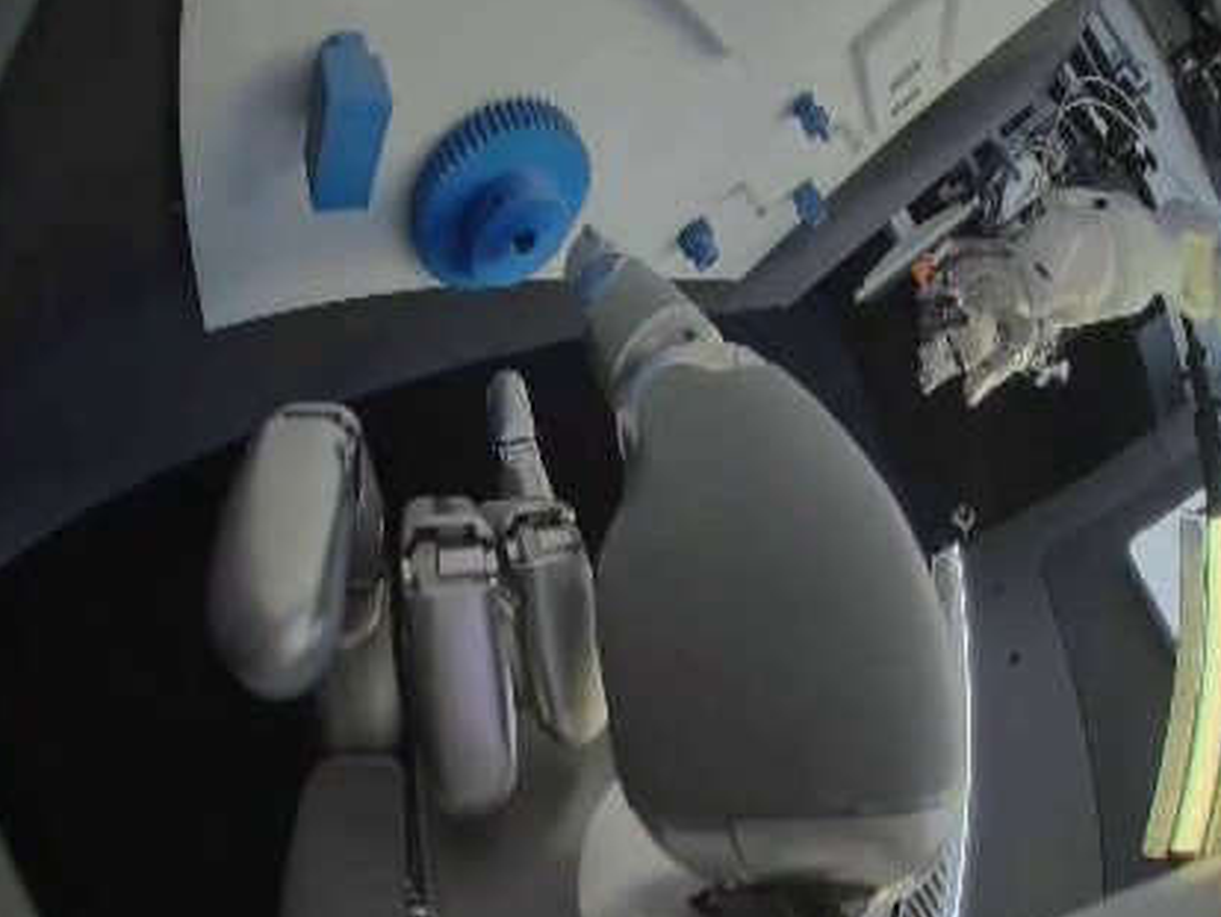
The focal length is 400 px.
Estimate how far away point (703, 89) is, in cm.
12.5
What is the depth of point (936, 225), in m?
1.109
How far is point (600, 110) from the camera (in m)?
0.113
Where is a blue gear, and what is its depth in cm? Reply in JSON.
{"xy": [502, 187], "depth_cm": 9.9}
